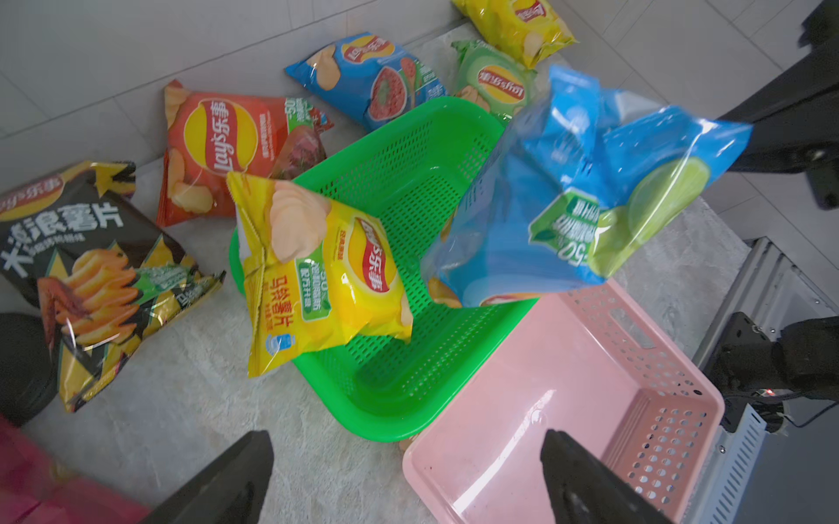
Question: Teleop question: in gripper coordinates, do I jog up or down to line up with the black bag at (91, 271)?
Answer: down

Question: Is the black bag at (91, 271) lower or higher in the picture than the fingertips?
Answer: higher

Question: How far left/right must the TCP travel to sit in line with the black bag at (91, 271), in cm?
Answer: 28.6 cm to the left

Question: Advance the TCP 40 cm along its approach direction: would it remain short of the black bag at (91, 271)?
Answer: no

